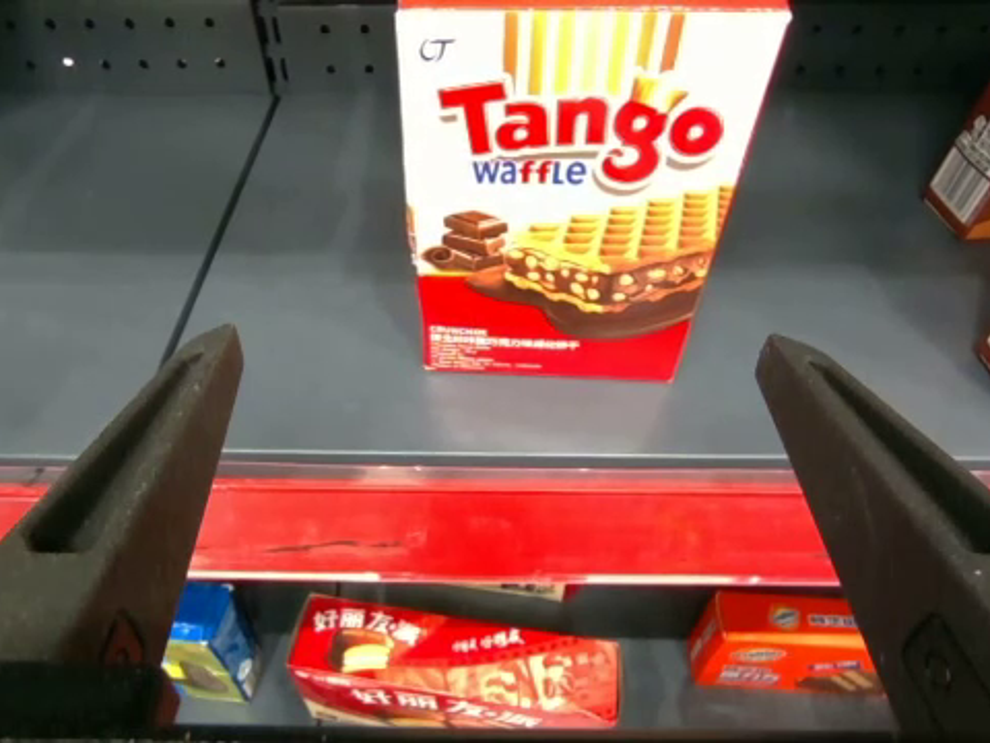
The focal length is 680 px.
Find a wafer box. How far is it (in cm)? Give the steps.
Location: (592, 186)
Edges: (407, 190), (735, 190)
Apparent span = 735 - 407 = 328 px
Actual span ≈ 9.7 cm
Depth = focal length * actual span / apparent span = 680 * 9.7 / 328 = 20.1 cm
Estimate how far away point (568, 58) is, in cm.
17.1
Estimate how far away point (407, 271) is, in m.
0.304
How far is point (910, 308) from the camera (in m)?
0.283
